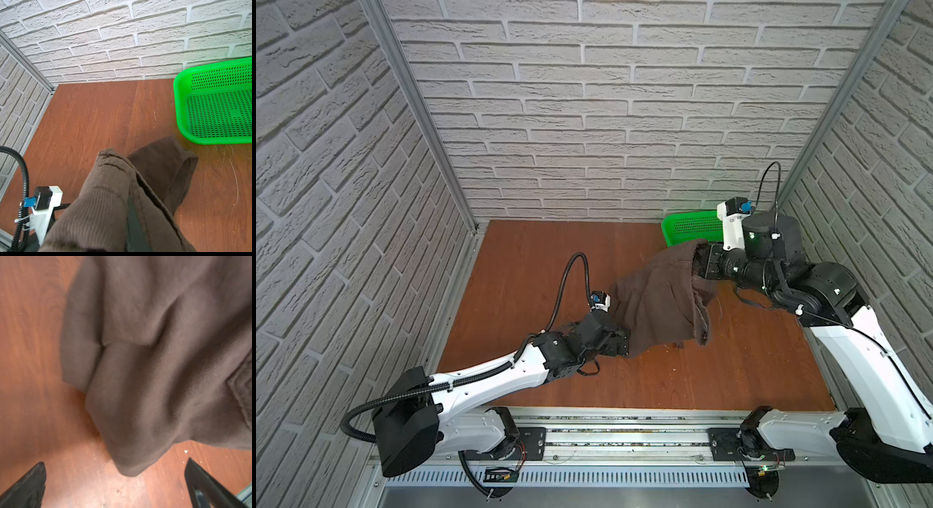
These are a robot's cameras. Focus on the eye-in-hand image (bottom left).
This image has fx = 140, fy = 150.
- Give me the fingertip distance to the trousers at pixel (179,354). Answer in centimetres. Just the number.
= 8.3
